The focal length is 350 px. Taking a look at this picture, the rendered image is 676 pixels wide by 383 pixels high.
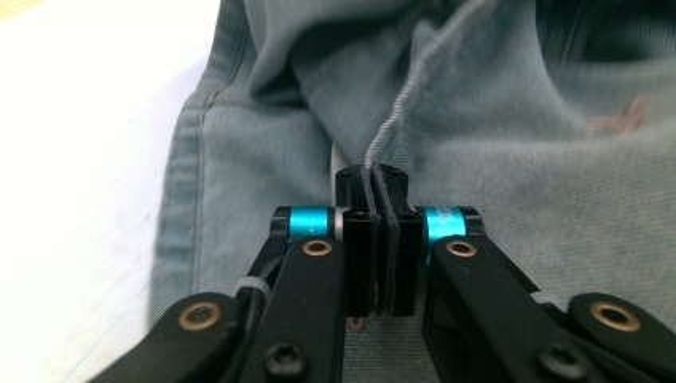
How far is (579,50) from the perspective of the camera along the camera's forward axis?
159 mm

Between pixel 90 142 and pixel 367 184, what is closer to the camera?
pixel 367 184

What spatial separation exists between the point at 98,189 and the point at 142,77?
7.7 cm

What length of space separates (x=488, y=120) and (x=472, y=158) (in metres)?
0.020

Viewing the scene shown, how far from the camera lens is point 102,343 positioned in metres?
0.126

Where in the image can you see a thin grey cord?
(413, 77)

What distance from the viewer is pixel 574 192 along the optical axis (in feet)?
0.311

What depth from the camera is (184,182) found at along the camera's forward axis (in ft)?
0.525

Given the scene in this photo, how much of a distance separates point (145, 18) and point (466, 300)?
0.264 meters

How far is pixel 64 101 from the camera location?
0.187 meters

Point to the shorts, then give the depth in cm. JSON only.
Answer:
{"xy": [493, 160], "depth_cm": 10.9}

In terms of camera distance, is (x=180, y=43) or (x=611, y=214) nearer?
(x=611, y=214)

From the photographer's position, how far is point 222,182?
0.159 metres

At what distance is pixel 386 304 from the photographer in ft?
0.292

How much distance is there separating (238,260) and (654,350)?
4.57 inches

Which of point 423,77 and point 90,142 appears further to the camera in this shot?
point 90,142

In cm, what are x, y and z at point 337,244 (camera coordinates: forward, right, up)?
(7.7, 0.0, -1.2)

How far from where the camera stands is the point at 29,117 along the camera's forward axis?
18.1 cm

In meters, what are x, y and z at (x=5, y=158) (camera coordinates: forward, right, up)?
(0.166, -0.161, 0.016)
